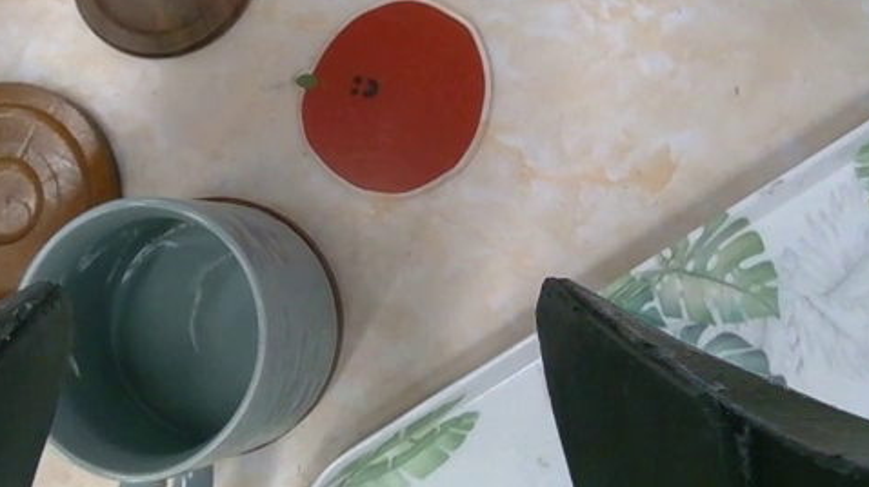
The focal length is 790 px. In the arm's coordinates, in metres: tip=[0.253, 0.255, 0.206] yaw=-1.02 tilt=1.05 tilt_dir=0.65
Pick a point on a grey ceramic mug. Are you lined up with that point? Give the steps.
Grey ceramic mug: at (191, 277)
Spot straight below the gripper: (383, 312)
Error right in the image ≈ -0.081 m
Error up in the image ≈ 0.013 m
Image right, in the arm's axes = (cos(yaw), sin(yaw)) = (cos(-1.02), sin(-1.02)) = (0.523, -0.852)
Image up, in the arm's axes = (-sin(yaw), cos(yaw)) = (0.852, 0.523)
Move = error right × image right + error up × image up = -0.081 × (0.523, -0.852) + 0.013 × (0.852, 0.523) = (-0.031, 0.076) m
Goal = tip + move = (0.253, 0.255) + (-0.031, 0.076) = (0.222, 0.331) m
Length of the move = √((-0.031)² + 0.076²) = 0.082 m
Lined up (within 0.02 m)? 0.082 ≥ 0.02, so no
